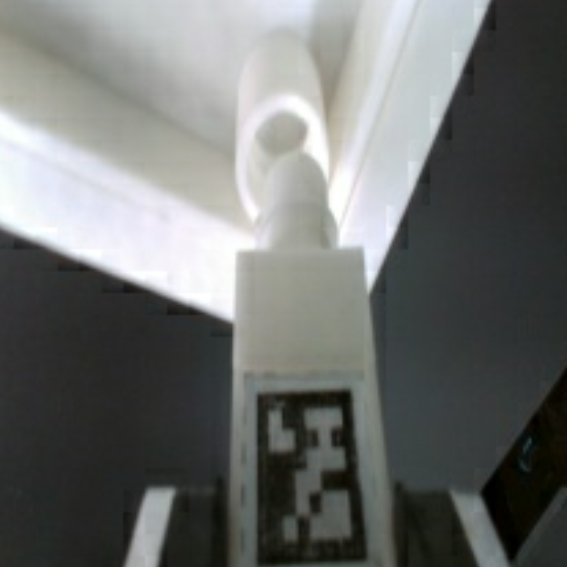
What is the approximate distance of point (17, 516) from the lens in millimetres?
260

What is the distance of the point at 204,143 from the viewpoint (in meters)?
0.173

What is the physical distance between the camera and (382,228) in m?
0.164

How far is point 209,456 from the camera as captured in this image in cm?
25.3

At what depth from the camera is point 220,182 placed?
16.7 centimetres

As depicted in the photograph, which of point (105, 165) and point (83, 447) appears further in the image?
point (83, 447)

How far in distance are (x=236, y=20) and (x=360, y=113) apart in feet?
0.160

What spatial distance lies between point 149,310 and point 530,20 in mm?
176

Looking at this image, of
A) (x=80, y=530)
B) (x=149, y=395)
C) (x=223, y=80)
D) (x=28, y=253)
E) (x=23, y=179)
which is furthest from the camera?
(x=80, y=530)

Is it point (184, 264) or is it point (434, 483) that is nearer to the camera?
point (184, 264)

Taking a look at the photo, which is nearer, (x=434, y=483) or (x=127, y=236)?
(x=127, y=236)

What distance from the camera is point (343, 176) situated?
154 millimetres

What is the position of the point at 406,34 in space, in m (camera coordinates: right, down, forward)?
(0.038, -0.044, 0.136)

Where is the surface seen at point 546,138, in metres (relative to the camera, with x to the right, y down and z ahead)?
(0.113, -0.035, 0.188)

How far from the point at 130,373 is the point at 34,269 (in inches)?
2.07

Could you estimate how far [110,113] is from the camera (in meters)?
0.157

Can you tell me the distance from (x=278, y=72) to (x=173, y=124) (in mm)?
46

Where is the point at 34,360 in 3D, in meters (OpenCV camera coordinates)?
(-0.122, 0.021, 0.212)

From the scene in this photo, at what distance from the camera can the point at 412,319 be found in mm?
224

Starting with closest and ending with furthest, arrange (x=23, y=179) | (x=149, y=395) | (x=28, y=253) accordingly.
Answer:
(x=23, y=179)
(x=28, y=253)
(x=149, y=395)

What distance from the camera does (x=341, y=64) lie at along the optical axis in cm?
16.6

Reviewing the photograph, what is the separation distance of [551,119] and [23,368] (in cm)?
25.2

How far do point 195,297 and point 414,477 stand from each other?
17.9cm
